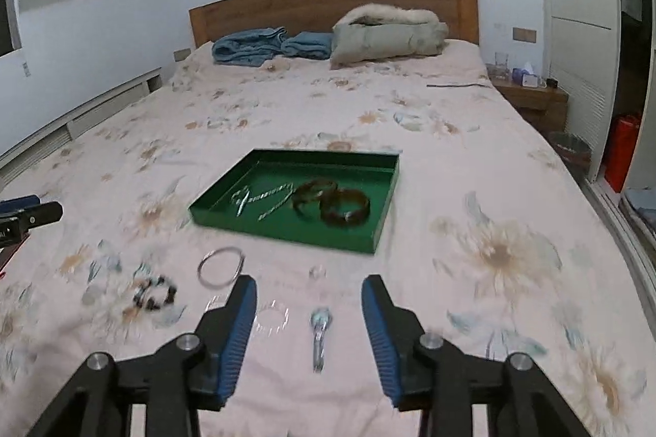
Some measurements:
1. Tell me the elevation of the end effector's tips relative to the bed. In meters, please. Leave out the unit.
0.177
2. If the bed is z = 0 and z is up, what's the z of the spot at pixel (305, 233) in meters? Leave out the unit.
0.018
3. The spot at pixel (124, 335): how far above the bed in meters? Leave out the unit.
0.000
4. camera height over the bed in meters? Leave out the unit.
0.279
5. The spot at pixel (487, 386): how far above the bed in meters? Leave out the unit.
0.198
